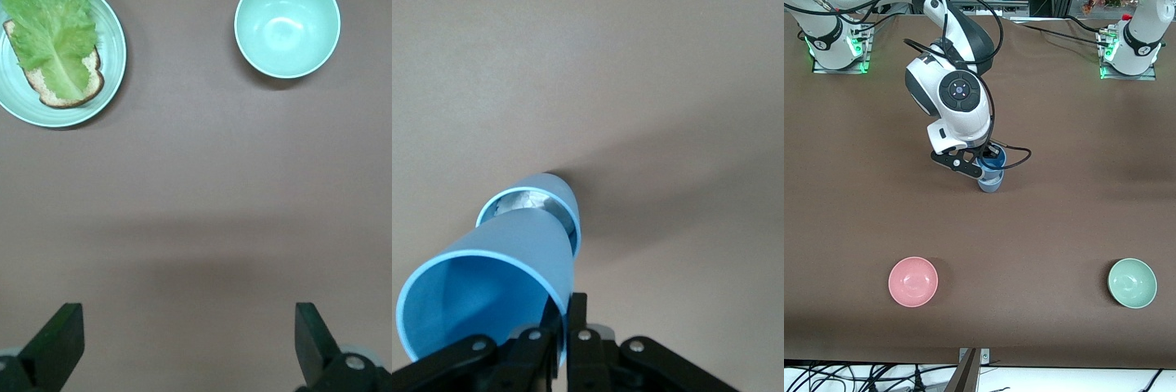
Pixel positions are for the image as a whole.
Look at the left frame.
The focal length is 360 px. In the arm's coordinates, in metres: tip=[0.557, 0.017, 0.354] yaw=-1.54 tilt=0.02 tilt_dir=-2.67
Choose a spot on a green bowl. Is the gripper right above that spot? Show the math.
Green bowl: pixel (286, 21)
Going straight down, the gripper lands at: (203, 190)
Gap right in the picture ≈ 0.120 m
Gap up in the picture ≈ 0.234 m
Picture right, in the arm's axes = (cos(yaw), sin(yaw)) = (cos(-1.54), sin(-1.54)) = (0.031, -1.000)
Picture up, in the arm's axes = (-sin(yaw), cos(yaw)) = (1.000, 0.031)
Move = gap right × picture right + gap up × picture up = 0.120 × (0.031, -1.000) + 0.234 × (1.000, 0.031) = (0.238, -0.113) m
Goal = tip + move = (0.557, 0.017) + (0.238, -0.113) = (0.795, -0.096) m
Length of the move = √(0.238² + (-0.113)²) = 0.263 m
Lined up (within 0.02 m)? 0.263 ≥ 0.02, so no
